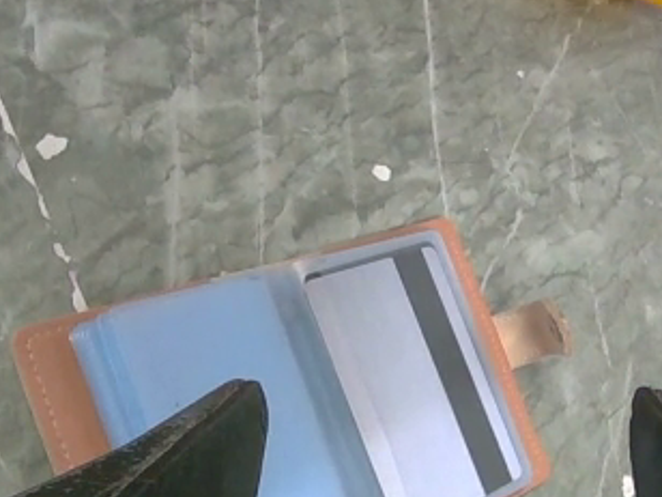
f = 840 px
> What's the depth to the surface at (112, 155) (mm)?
261 millimetres
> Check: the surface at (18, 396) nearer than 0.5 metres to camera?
yes
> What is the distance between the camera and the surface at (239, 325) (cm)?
25.0 centimetres
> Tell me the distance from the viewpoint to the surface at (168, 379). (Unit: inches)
9.2 inches
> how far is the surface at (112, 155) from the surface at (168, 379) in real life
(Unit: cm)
7.1 centimetres
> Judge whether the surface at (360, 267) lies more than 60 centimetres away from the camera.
no
